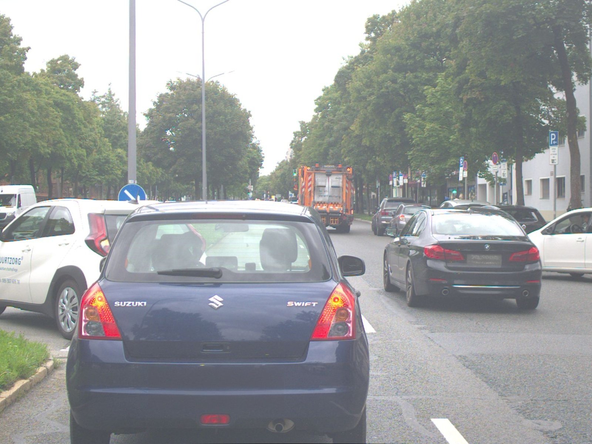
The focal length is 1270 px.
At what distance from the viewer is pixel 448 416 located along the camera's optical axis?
9.14 metres

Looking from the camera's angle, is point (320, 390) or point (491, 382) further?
point (491, 382)

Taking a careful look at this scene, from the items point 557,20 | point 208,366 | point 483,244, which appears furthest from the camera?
point 557,20

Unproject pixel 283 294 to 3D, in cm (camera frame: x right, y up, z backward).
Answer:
(-7, -38, -668)

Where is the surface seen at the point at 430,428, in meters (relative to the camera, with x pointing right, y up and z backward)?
(0.91, -1.39, -8.61)

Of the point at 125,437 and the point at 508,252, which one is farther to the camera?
the point at 508,252

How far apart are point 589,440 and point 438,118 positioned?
46.9 meters

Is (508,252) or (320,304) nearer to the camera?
(320,304)

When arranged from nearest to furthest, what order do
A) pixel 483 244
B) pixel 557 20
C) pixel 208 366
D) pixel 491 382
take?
pixel 208 366, pixel 491 382, pixel 483 244, pixel 557 20

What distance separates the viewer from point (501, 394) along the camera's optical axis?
33.2 ft

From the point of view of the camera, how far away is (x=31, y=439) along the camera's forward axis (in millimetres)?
8071

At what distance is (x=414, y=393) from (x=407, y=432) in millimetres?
1757

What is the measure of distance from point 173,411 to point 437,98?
52.8m

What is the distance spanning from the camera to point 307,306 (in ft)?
22.3

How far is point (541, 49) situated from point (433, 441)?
90.6ft

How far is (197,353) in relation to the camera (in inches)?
262

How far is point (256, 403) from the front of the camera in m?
6.72

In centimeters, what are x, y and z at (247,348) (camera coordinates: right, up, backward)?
(-26, -66, -669)

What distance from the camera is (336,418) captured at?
6.68 meters

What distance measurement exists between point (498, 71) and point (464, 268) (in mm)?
24660

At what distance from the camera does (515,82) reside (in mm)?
36705

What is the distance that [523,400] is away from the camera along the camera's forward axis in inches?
382

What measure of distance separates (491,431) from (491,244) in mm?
8595
